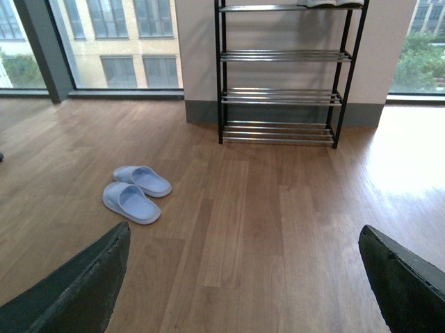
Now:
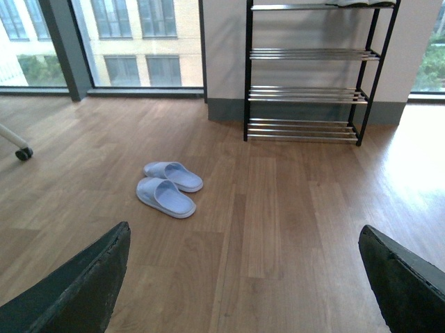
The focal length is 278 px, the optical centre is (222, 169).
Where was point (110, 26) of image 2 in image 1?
[106, 26]
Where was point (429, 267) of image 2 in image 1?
on the gripper
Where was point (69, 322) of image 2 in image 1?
on the gripper
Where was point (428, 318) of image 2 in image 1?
on the gripper
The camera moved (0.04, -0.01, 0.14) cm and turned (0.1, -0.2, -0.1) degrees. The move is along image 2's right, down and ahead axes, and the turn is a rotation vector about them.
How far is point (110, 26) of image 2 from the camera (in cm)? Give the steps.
In image 1: (106, 26)
Lens distortion: small
Without the rotation = (106, 26) rotated by (-0.1, 0.2, 0.1) degrees = (107, 27)
Parallax in x = 107 - 110 = -3 px, too small to triangulate
Depth by eye: about 173.5 cm
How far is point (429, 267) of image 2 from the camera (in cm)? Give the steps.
In image 1: it moves with the camera, so can't triangulate
Depth by eye: about 7.4 cm
